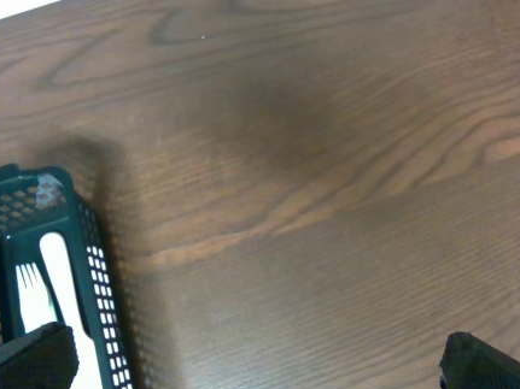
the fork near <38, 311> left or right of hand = left
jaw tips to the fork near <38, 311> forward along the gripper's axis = 0.22 m
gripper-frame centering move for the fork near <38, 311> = left 0.20 m, down 0.16 m
